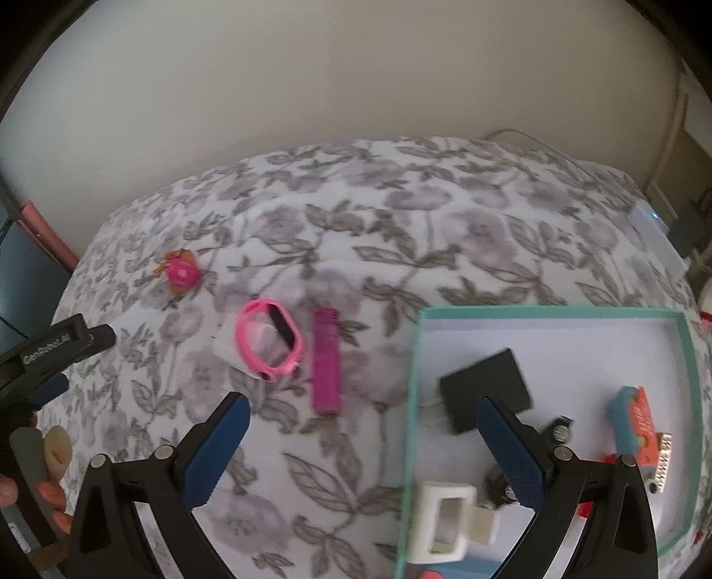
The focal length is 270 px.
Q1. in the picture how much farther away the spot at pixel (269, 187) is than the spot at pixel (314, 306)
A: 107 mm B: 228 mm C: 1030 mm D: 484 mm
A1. A: 107 mm

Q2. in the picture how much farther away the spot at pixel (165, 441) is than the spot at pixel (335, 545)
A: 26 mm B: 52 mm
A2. B: 52 mm

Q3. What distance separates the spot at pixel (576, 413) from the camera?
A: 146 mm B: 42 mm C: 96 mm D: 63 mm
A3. A: 146 mm

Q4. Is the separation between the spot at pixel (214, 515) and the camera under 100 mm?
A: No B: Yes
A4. A: No

